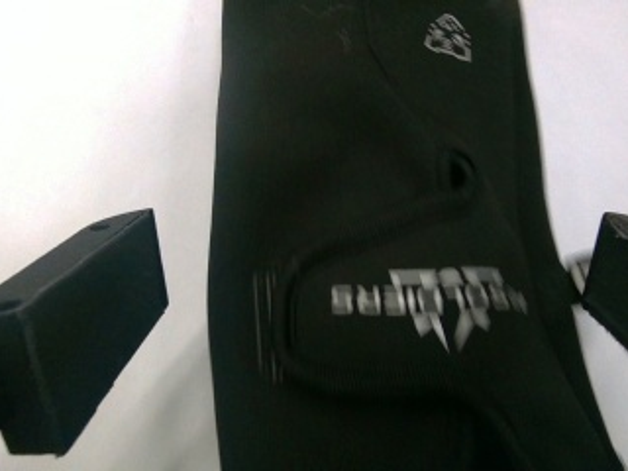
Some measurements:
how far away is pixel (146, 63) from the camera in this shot Approx. 15.9 centimeters
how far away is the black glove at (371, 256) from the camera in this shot Approx. 7.9 centimeters
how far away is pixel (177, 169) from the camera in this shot Approx. 14.3 centimeters
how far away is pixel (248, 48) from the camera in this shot Approx. 10.6 centimeters
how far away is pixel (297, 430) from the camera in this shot Approx. 6.9 centimeters
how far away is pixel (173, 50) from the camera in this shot Approx. 16.1 centimeters
